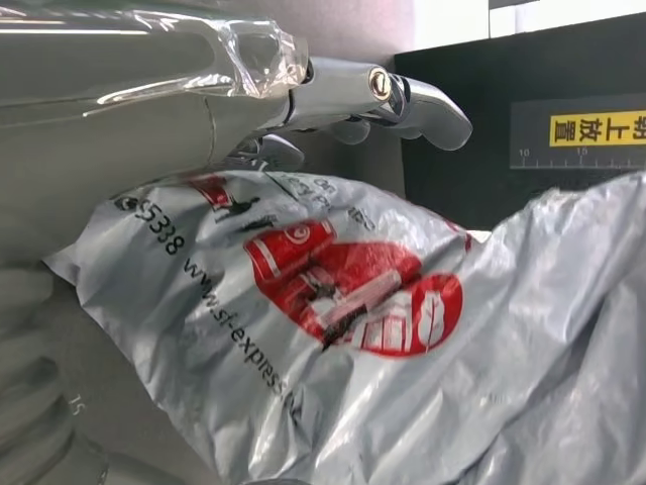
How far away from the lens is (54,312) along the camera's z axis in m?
0.167

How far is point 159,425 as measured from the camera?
20.5 centimetres

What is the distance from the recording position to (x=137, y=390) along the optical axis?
195 millimetres

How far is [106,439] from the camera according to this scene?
186mm

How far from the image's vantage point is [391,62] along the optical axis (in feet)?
1.174
